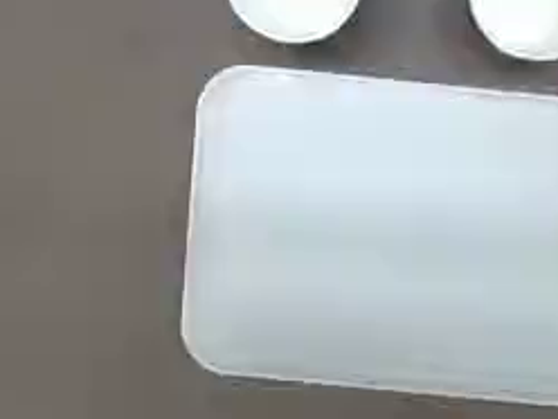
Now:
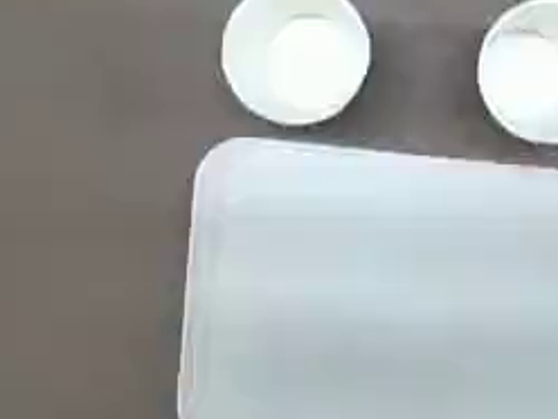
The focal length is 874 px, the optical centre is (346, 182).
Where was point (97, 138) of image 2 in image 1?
[103, 67]
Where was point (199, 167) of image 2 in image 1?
[201, 96]
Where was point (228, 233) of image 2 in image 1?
[229, 158]
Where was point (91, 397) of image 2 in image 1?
[98, 319]
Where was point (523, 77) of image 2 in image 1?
[513, 5]
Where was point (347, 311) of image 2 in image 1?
[345, 234]
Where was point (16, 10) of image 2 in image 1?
out of view
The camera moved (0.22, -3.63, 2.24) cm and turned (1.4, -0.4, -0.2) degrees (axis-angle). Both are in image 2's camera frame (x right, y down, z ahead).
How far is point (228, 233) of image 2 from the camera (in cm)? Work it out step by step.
Same point in image 1: (229, 158)
Lens distortion: small
Without the rotation = (229, 158) rotated by (-1.4, 0.4, 0.2) degrees = (235, 179)
Disparity in y = 179 - 233 = -54 px
Pixels from centre = 179 - 182 = -3 px
Depth = (focal length * move down - pixels from centre * move ahead) / disparity = (874 * (-3.63) - (-3) * 2.24) / (-54) = (-3172.62 - (-6.72)) / (-54) = -3165.9 / (-54) = 58.6 cm
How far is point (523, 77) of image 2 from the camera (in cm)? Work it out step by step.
Same point in image 1: (513, 5)
Lens distortion: small
Without the rotation = (513, 5) rotated by (-1.4, 0.4, 0.2) degrees = (519, 27)
Disparity in y = 27 - 77 = -50 px
Pixels from centre = 27 - 182 = -155 px
Depth = (focal length * move down - pixels from centre * move ahead) / disparity = (874 * (-3.63) - (-155) * 2.24) / (-50) = (-3172.62 - (-347.2)) / (-50) = -2825.42 / (-50) = 56.5 cm
